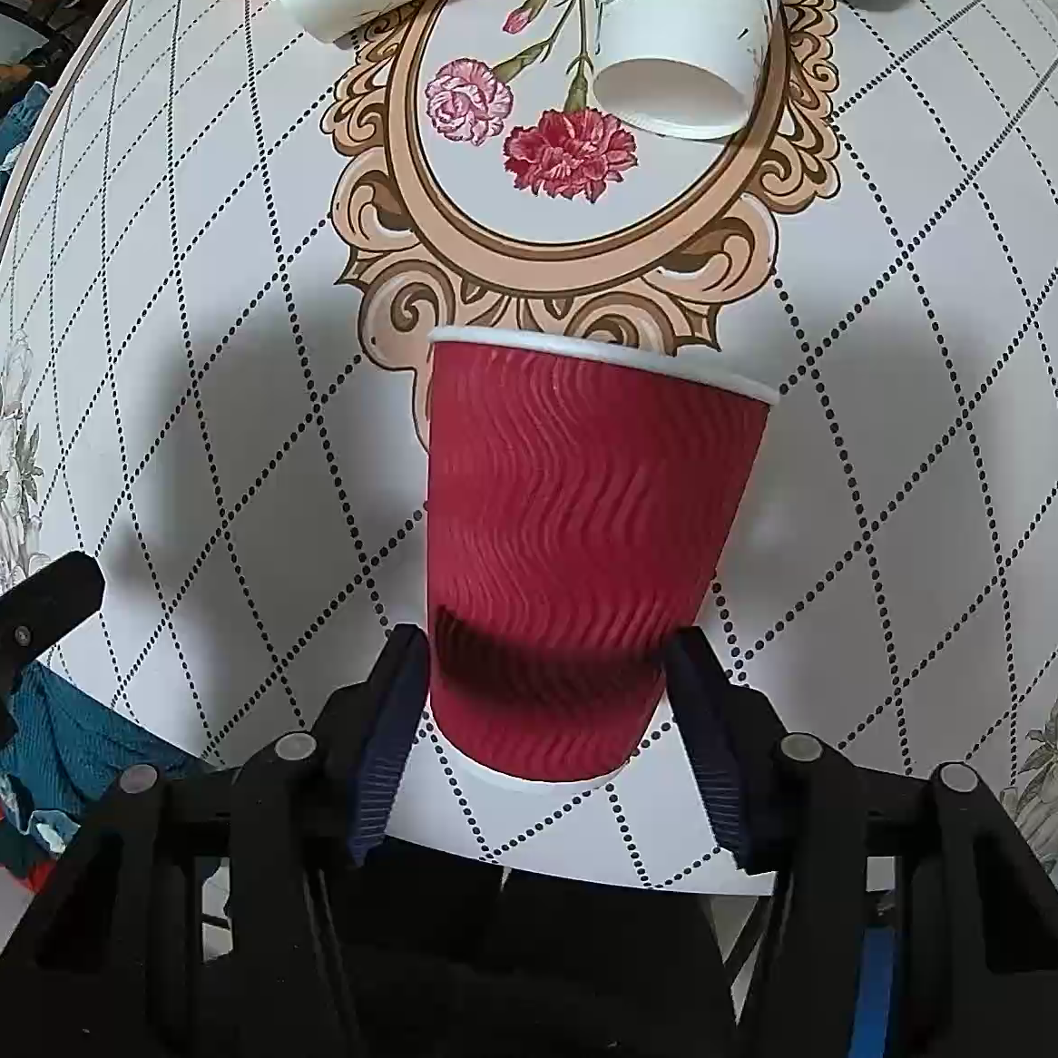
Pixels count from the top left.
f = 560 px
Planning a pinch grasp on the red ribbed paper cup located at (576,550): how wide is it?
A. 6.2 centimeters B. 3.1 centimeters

A

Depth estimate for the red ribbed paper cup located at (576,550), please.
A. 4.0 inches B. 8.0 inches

A

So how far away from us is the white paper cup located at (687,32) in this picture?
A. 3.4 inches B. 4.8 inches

B

